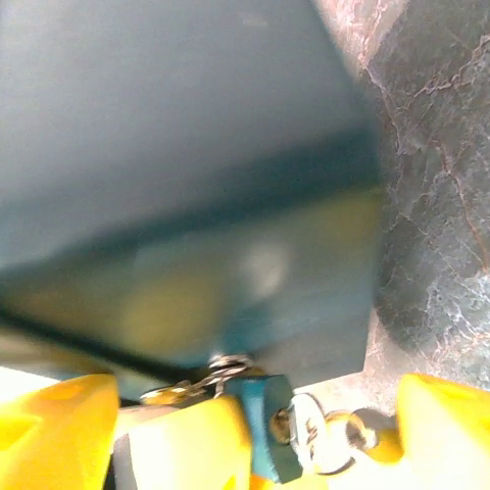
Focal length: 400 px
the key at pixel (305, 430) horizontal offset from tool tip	1.2 cm right.
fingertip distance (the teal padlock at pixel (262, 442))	1.4 cm.
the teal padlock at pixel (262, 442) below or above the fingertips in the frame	Below.
